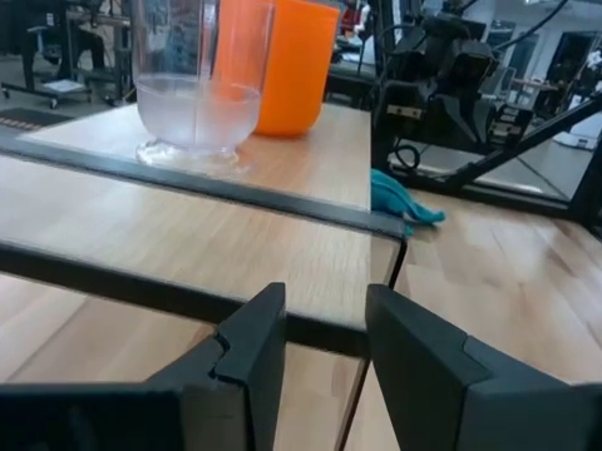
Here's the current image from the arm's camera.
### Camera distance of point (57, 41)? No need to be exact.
407cm

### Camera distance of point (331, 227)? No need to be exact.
18cm

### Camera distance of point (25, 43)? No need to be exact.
392cm

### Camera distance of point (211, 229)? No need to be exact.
16cm

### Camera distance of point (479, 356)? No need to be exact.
7cm

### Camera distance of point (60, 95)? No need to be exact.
324cm

